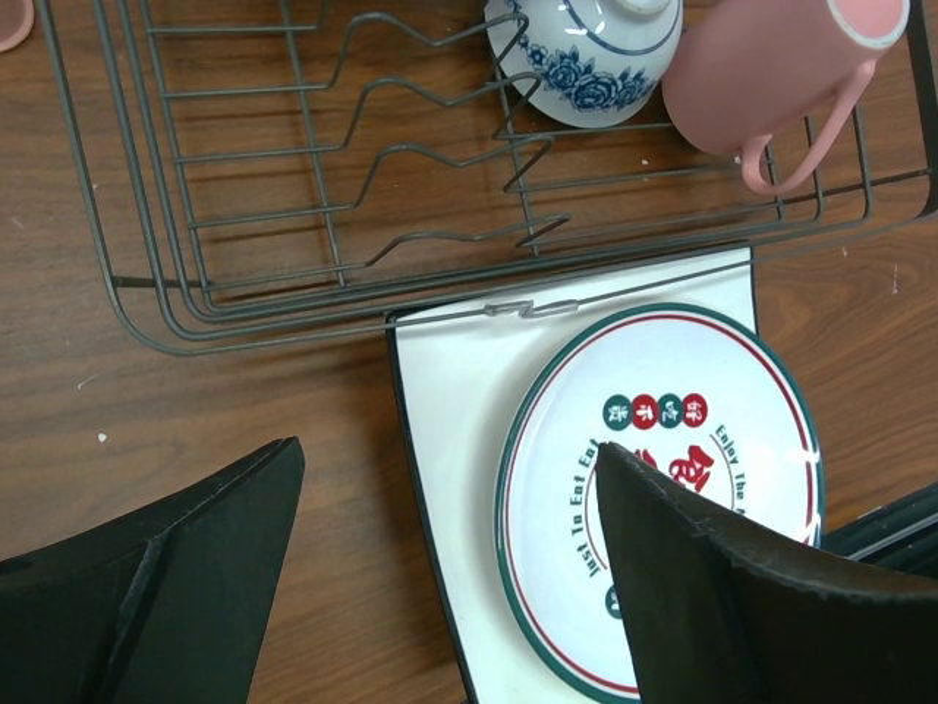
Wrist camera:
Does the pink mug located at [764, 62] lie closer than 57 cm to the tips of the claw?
Yes
